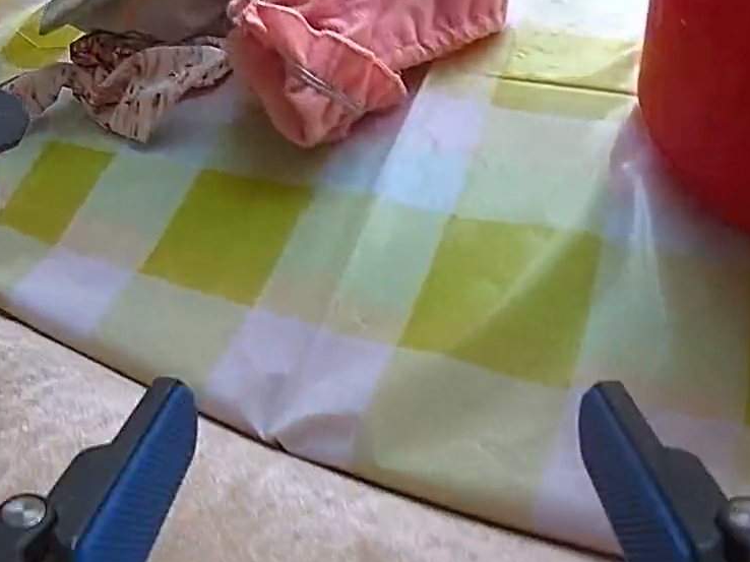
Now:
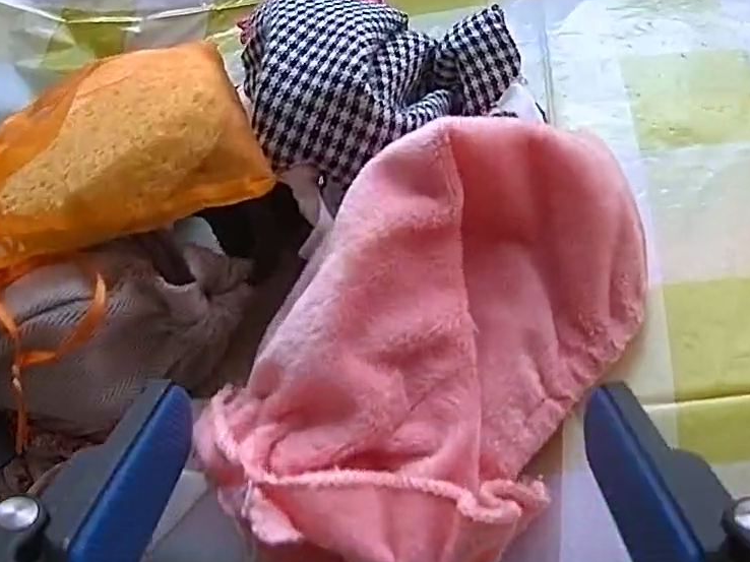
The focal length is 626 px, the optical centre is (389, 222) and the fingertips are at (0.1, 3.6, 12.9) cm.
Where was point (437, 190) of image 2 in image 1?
out of view
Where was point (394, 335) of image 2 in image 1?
out of view
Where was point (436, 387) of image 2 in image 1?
[354, 7]
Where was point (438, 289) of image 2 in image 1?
out of view
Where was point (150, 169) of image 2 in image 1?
out of view
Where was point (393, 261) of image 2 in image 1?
out of view
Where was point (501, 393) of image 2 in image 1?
[389, 25]
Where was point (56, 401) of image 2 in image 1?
[150, 19]
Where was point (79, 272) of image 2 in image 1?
out of view
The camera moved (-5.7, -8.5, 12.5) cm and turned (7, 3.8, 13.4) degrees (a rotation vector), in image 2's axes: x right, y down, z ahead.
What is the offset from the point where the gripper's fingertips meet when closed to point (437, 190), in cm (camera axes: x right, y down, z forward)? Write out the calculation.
Same point in image 1: out of view, so can't triangulate
Estimated depth ≈ 13.8 cm
Right of the camera = (x - centre x) × depth / focal length = (437 - 389) × 13.8 / 626 = 1.1 cm
Down from the camera = (y - centre y) × depth / focal length = (190 - 222) × 13.8 / 626 = -0.7 cm
Offset = (right, down, depth) - fingertips = (1.1, -0.7, 13.8) - (0.1, 3.6, 12.9) = (1.0, -4.3, 0.9) cm
Would the fingertips close on that exact spot? no
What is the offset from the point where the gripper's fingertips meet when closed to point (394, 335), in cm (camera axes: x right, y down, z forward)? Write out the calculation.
Same point in image 1: out of view, so can't triangulate
Estimated depth ≈ 12.7 cm
Right of the camera = (x - centre x) × depth / focal length = (394 - 389) × 12.7 / 626 = 0.1 cm
Down from the camera = (y - centre y) × depth / focal length = (335 - 222) × 12.7 / 626 = 2.3 cm
Offset = (right, down, depth) - fingertips = (0.1, 2.3, 12.7) - (0.1, 3.6, 12.9) = (0.0, -1.3, -0.2) cm
Would the fingertips close on that exact spot? maybe
